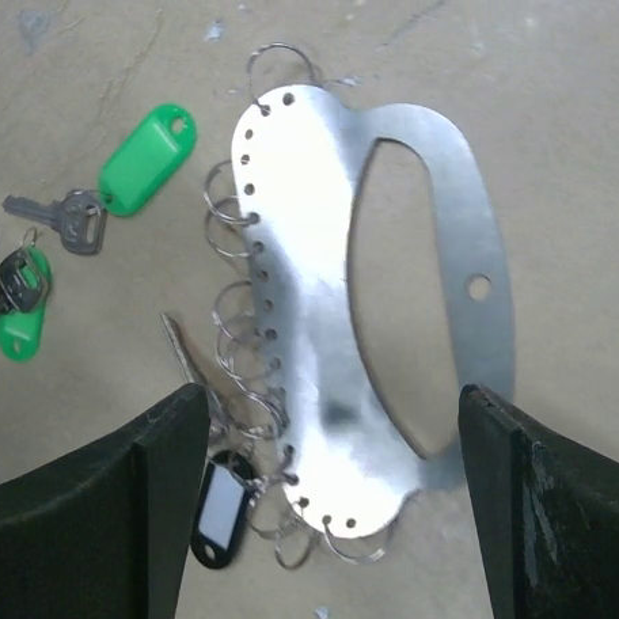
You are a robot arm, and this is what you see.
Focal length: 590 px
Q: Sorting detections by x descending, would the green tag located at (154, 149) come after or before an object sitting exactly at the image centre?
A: after
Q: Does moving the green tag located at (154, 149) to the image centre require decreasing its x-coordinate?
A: no
